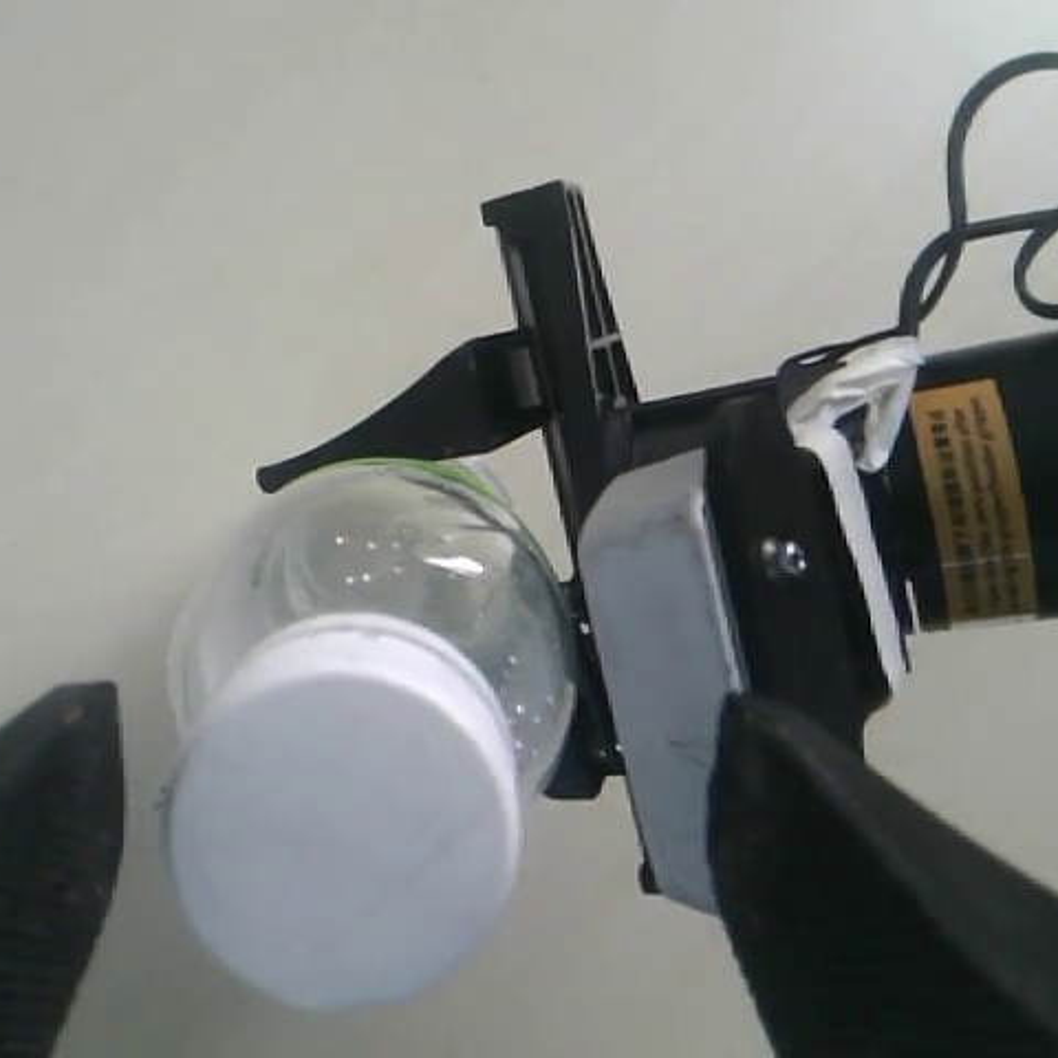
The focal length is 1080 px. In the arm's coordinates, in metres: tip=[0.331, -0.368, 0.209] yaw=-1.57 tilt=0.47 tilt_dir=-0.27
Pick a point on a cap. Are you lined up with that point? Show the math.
Cap: at (342, 805)
Spot straight below the gripper: (428, 761)
Gap right in the picture ≈ -0.009 m
Gap up in the picture ≈ -0.005 m
Picture right, in the arm's axes = (cos(yaw), sin(yaw)) = (cos(-1.57), sin(-1.57)) = (0.001, -1.000)
Picture up, in the arm's axes = (-sin(yaw), cos(yaw)) = (1.000, 0.001)
Move = gap right × picture right + gap up × picture up = -0.009 × (0.001, -1.000) + (-0.005) × (1.000, 0.001) = (-0.005, 0.009) m
Goal = tip + move = (0.331, -0.368) + (-0.005, 0.009) = (0.326, -0.359) m
Distance to move = √((-0.005)² + 0.009²) = 0.010 m
Lined up (within 0.02 m)? 0.010 < 0.02, so yes
